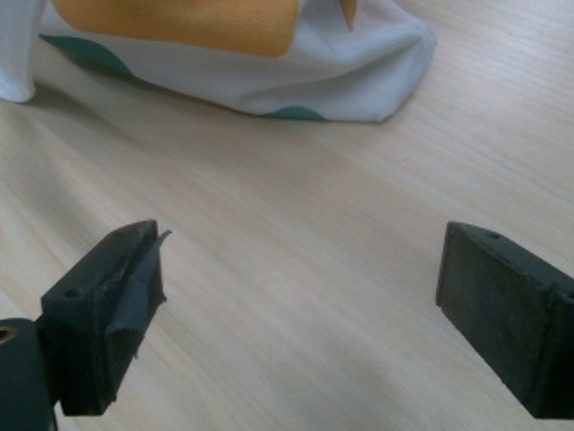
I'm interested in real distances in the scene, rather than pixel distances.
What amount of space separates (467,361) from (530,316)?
73mm

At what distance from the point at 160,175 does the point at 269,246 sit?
0.064 meters

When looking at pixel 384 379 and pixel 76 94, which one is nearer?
pixel 384 379

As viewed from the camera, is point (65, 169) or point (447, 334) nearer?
point (447, 334)

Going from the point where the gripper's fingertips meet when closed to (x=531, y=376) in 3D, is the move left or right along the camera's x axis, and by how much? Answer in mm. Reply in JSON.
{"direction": "right", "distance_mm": 41}

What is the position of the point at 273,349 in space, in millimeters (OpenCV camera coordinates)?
(-5, 46, 134)

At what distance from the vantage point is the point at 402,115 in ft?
0.666

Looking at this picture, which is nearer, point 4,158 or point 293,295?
point 293,295

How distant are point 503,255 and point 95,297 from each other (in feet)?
0.247

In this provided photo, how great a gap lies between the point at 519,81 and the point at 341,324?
17.7 centimetres

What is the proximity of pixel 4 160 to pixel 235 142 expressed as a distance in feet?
0.372

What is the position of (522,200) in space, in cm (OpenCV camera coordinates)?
(10.2, -0.7, 17.5)

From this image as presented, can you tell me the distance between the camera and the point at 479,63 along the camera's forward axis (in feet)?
0.759

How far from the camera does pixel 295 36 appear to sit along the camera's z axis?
145 millimetres

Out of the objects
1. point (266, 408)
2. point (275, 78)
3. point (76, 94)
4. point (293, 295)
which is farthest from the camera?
point (76, 94)

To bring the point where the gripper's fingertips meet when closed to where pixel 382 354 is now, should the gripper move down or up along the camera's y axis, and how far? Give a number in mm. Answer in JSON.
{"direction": "down", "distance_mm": 41}

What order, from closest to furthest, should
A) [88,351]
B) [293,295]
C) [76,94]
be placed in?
[88,351] < [293,295] < [76,94]

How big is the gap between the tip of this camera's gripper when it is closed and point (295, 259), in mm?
43

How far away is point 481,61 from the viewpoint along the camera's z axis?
0.233 metres

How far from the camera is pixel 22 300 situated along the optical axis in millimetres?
142

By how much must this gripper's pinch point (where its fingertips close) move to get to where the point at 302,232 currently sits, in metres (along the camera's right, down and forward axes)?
(0.004, 0.001, 0.049)

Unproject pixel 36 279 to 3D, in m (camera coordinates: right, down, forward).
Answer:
(-0.098, 0.025, 0.147)

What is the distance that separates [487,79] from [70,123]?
0.227 metres

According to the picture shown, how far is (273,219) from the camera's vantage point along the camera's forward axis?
16.5 cm

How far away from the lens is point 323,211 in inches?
6.63

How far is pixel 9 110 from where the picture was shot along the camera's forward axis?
0.201m

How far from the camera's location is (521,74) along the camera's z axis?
226 mm
